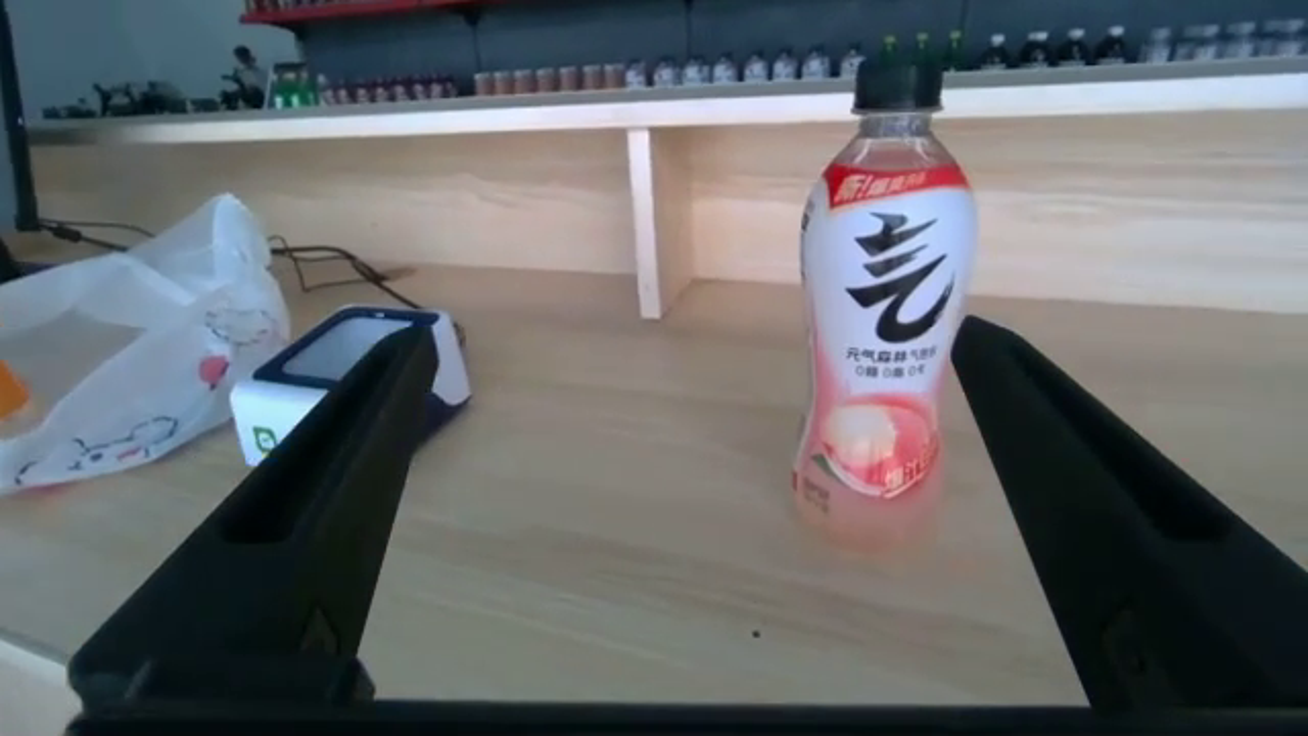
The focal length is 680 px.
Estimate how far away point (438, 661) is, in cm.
28.2
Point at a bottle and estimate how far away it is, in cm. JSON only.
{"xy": [888, 225], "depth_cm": 22.6}
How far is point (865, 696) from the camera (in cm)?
25.1
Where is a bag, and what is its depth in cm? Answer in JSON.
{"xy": [133, 371], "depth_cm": 45.9}
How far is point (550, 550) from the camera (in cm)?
33.3
